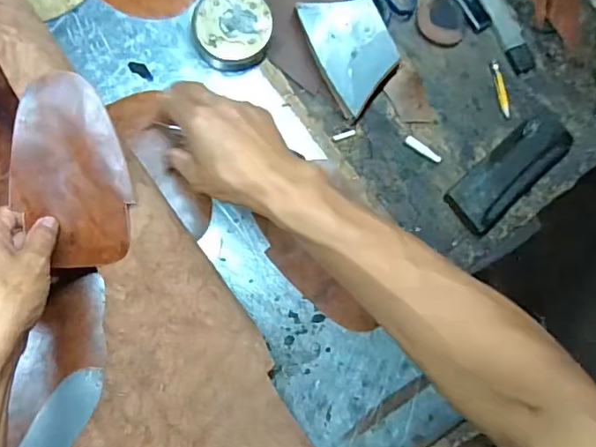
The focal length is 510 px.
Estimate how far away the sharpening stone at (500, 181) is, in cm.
53.2
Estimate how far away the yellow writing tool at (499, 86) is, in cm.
54.8
